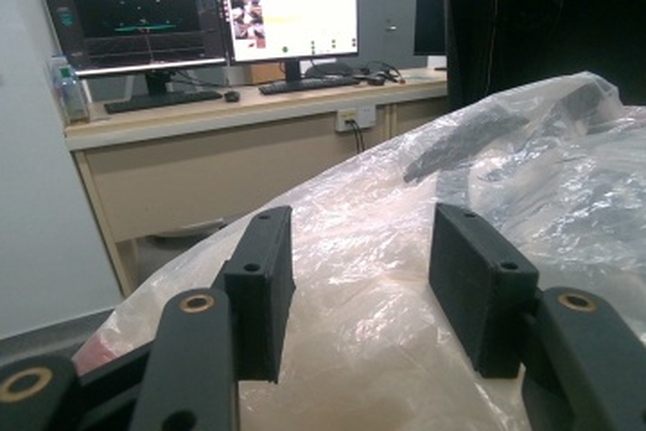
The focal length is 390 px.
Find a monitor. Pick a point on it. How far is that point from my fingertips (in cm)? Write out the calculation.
Where the fingertips would meet: pixel (357, 241), depth ≈ 11.4 cm
Monitor: pixel (282, 31), depth ≈ 167.3 cm
Ahead = object depth - fingertip depth = 167.3 - 11.4 = 155.9 cm
Right of the fingertips ≈ -19.0 cm
Down from the fingertips ≈ -80.0 cm
Straight-line distance = sqrt(ahead^2 + right^2 + down^2) = sqrt(155.9^2 + (-19.0)^2 + (-80.0)^2) = 176.3 cm
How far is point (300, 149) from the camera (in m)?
1.525
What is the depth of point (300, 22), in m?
1.684
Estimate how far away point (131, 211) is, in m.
1.367
